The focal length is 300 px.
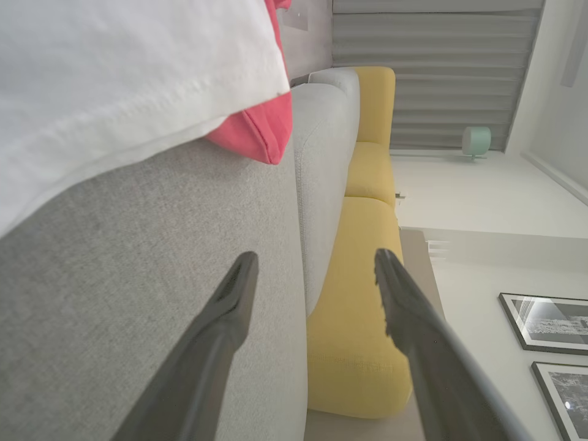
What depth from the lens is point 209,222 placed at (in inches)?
7.31

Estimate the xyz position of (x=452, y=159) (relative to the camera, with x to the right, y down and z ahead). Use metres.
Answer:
(1.803, -0.695, 3.295)

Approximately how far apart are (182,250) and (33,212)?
74mm

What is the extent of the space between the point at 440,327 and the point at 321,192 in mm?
707

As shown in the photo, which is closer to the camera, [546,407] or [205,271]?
[205,271]

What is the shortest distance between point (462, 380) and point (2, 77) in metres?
0.128

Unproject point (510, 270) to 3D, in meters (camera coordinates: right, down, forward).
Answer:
(1.528, 0.351, 1.975)

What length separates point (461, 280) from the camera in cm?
191.1

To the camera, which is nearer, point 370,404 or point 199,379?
point 199,379

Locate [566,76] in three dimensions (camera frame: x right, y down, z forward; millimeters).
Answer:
(2708, -1447, 2741)

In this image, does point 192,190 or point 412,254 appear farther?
point 412,254

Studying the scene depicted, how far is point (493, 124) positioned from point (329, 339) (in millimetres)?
3638

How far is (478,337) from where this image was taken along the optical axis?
4.963 ft

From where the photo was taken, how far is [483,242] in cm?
196.7

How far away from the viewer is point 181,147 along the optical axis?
157 mm

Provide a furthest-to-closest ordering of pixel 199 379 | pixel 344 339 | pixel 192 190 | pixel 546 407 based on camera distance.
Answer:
1. pixel 546 407
2. pixel 344 339
3. pixel 192 190
4. pixel 199 379

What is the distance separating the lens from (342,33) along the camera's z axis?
328.6 cm

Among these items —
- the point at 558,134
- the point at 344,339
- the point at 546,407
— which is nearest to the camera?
the point at 344,339

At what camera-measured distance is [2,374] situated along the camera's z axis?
90 millimetres

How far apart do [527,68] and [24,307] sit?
4172 millimetres

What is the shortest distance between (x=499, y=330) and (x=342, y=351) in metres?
1.232

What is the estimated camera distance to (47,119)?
8.8 centimetres

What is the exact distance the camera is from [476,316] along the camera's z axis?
164.6cm
